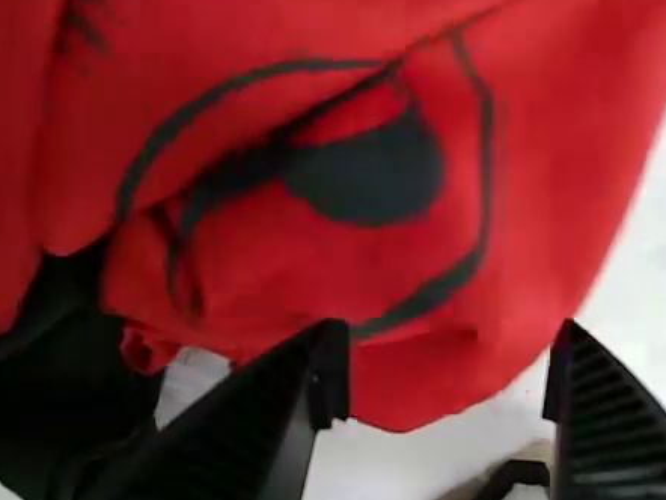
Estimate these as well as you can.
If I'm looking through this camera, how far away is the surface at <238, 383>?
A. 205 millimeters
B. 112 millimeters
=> B
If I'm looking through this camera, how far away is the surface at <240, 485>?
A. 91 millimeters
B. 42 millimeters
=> A
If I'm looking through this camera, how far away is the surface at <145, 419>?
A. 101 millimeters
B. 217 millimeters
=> B
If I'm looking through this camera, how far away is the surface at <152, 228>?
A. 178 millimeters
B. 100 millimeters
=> A
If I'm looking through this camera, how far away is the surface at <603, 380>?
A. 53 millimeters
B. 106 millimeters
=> B
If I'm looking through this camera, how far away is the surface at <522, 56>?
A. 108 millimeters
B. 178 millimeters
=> B
